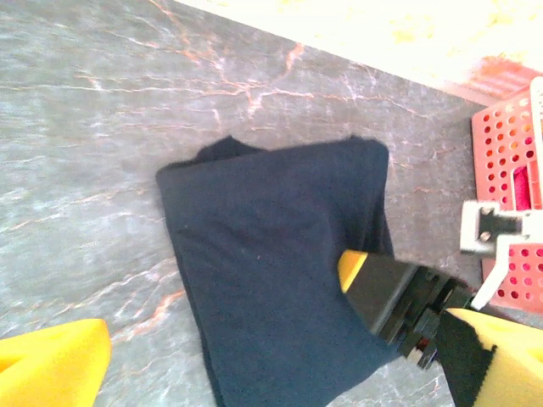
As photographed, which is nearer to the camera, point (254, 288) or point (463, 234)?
point (463, 234)

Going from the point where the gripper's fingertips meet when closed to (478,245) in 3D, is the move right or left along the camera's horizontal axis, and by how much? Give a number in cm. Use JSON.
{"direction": "right", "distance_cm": 14.7}

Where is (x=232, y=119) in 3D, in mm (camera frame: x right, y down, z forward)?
(-33, -80, 312)

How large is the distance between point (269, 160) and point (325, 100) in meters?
0.110

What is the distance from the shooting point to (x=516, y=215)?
223 millimetres

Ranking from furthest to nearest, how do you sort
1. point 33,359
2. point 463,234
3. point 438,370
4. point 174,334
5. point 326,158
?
point 438,370
point 326,158
point 174,334
point 463,234
point 33,359

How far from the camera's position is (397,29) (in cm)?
36.3

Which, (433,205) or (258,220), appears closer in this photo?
(258,220)

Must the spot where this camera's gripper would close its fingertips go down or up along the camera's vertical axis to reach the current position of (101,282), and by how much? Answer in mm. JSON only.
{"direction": "down", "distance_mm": 25}

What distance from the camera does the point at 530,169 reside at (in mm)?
346

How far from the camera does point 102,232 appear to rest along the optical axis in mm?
259

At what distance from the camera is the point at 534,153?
0.341 m

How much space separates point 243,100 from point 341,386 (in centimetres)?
27.8

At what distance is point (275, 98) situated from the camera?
33.2cm

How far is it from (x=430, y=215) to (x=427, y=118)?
0.120 meters

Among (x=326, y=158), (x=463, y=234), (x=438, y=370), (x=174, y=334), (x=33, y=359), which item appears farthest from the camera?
(x=438, y=370)

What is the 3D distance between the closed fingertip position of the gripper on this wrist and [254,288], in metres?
0.193

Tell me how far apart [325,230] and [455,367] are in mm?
214

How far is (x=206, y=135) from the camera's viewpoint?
0.300 metres

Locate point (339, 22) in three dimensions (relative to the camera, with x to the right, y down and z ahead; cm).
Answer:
(7.9, -19.7, 35.9)

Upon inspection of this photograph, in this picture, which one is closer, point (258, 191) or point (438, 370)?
point (258, 191)

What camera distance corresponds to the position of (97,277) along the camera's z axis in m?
0.253

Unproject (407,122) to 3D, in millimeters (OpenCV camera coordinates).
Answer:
(165, -96, 391)

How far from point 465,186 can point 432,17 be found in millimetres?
198

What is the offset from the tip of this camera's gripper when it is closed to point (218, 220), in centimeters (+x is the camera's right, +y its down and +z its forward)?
(-4.2, -2.1, 18.5)

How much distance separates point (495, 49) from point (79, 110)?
17.63 inches

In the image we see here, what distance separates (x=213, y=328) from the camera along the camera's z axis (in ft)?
0.900
